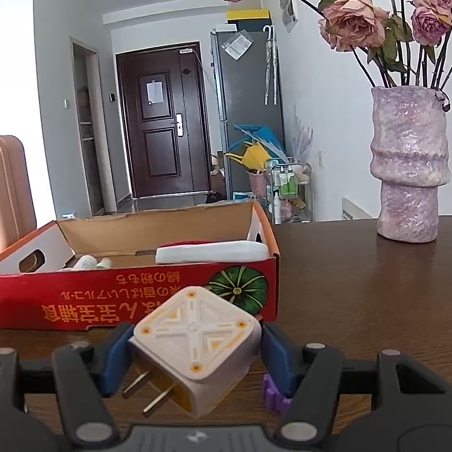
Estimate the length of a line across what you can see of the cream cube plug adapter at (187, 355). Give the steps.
Physical size ≈ 4.2 cm
Edge pixels: (145, 316), (228, 392)
Apparent size = √((228 − 145)² + (392 − 316)²) = 113 px
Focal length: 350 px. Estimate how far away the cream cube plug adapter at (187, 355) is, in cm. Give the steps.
Distance from the camera = focal length × physical size / apparent size = 350 × 4.2 / 113 = 13.0 cm
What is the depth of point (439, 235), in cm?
49.2
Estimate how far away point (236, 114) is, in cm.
288.8
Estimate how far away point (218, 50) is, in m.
2.683
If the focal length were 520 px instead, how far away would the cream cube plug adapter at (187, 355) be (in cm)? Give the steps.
Distance from the camera = focal length × physical size / apparent size = 520 × 4.2 / 113 = 19.3 cm
